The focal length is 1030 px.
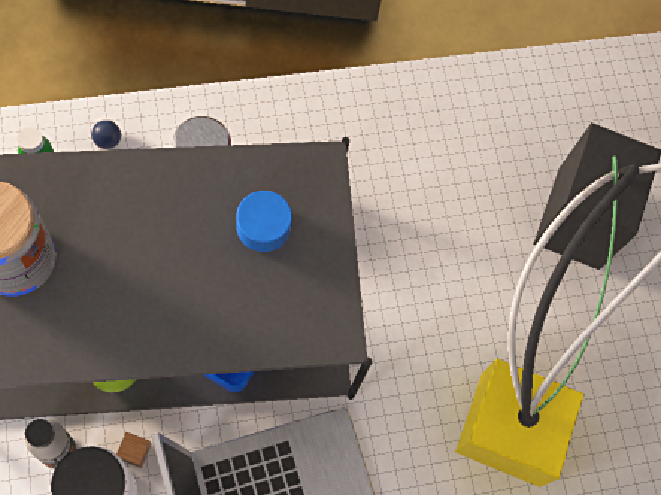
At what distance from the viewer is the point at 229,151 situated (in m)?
1.214

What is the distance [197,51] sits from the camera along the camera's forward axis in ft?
7.095

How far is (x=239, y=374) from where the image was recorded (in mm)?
1299

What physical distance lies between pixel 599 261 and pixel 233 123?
53.6 cm

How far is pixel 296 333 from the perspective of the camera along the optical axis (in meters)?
1.147

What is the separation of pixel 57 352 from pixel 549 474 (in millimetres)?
584

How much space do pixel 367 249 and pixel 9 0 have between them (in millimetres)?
1187

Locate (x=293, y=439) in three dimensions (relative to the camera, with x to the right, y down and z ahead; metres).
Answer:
(-0.046, 0.237, 1.279)

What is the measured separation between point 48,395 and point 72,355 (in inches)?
7.19

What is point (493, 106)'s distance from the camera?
58.11 inches

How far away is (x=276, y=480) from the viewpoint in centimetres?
126.0

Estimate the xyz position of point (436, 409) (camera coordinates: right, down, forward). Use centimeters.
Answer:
(13.6, 20.8, 131.9)

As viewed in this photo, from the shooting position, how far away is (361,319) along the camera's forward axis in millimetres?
1158

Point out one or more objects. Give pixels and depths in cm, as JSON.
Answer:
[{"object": "cylinder", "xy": [264, 221], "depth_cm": 115.0}, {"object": "ball", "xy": [106, 134], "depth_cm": 136.9}, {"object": "block", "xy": [133, 449], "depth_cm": 124.1}, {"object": "jar", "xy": [93, 489], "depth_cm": 113.0}]

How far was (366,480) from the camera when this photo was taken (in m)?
1.270
